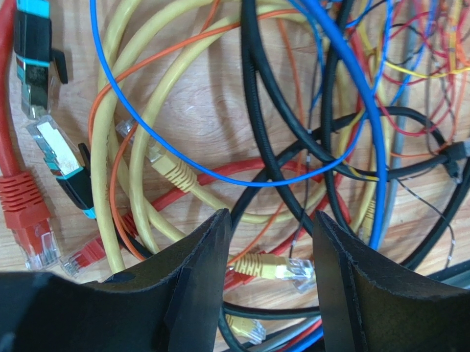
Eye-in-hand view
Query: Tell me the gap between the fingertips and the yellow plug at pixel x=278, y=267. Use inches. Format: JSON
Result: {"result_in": 1.6}
